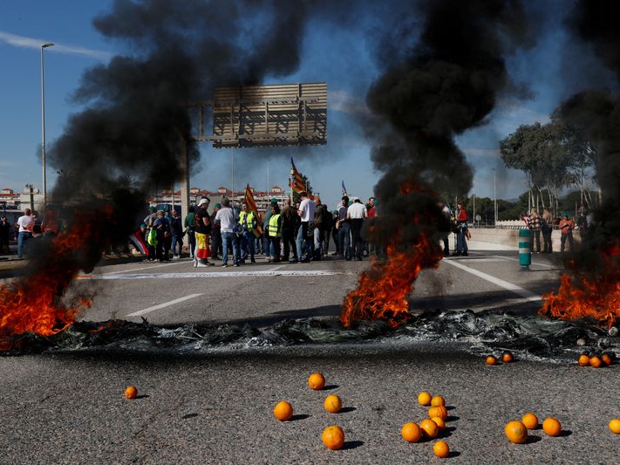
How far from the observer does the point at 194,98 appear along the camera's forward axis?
21.6ft

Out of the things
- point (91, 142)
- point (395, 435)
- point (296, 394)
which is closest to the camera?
point (395, 435)

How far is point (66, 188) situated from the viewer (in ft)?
20.0

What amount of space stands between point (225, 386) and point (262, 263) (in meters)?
14.5

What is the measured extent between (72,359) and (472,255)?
18071mm

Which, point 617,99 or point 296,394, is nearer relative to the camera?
point 296,394

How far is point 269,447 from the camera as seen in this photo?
319 centimetres

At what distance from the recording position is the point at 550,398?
3.96 metres

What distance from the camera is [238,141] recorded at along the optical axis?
695 centimetres

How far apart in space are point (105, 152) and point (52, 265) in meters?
1.26

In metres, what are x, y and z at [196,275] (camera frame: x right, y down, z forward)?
(-2.67, 1.00, 14.30)

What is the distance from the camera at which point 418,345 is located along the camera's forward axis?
5675 millimetres

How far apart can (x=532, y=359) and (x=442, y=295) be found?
11.8 feet

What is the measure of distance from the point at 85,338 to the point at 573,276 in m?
4.96

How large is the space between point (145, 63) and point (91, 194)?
1490mm

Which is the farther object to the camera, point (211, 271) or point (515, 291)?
point (211, 271)

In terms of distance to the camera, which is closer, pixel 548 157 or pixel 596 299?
pixel 596 299

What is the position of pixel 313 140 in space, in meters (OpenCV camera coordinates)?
(0.05, -1.27, 8.46)

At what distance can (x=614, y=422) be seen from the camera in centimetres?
331

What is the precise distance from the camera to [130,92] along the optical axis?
6.24 meters

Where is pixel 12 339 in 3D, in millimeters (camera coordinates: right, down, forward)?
(-2752, 993, 5615)

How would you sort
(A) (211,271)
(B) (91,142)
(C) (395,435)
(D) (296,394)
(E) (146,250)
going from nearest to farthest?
(C) (395,435), (D) (296,394), (B) (91,142), (A) (211,271), (E) (146,250)

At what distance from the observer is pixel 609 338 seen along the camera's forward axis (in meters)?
5.40
